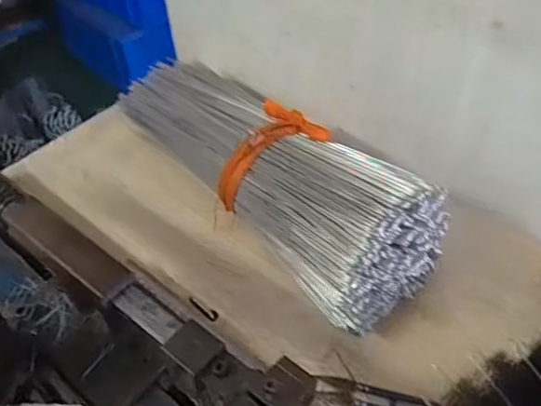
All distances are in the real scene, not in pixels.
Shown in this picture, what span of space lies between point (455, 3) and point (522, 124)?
0.140 metres

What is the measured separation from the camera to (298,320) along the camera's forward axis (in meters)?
0.577

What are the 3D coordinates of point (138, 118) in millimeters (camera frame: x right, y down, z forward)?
(-184, -117, 774)

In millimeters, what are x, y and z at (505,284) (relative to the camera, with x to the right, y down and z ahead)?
(253, 88, 599)

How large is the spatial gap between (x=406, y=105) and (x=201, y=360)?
41.7cm

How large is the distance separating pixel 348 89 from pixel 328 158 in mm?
157

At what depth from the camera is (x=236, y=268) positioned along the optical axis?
0.623 meters

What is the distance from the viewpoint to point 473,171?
63.0 cm

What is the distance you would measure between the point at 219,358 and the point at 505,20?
379 mm

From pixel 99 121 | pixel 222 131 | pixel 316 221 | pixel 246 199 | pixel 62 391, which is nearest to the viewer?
pixel 62 391

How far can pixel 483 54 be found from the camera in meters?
0.526

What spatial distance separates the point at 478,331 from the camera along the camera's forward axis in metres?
0.551

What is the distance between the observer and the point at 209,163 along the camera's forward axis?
0.666 m

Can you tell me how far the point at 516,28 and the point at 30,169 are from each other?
1.951 ft

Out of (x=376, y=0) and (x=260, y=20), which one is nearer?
(x=376, y=0)

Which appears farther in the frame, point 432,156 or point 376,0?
point 432,156

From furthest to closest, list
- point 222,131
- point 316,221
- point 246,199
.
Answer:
point 222,131
point 246,199
point 316,221

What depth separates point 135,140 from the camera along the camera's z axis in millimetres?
765

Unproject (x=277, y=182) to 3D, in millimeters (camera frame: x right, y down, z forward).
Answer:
(8, -22, 574)

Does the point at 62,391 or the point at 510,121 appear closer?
the point at 62,391

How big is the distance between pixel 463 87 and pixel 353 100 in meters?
0.169

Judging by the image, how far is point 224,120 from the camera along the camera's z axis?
0.693 metres

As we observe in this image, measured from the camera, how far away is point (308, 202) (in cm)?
55.0
